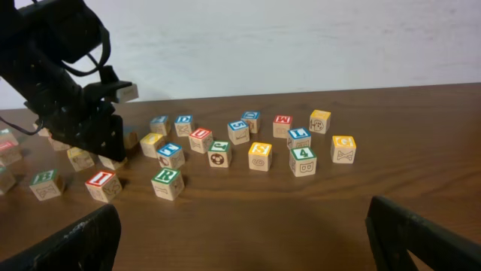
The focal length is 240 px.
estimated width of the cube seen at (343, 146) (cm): 3
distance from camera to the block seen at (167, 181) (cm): 32
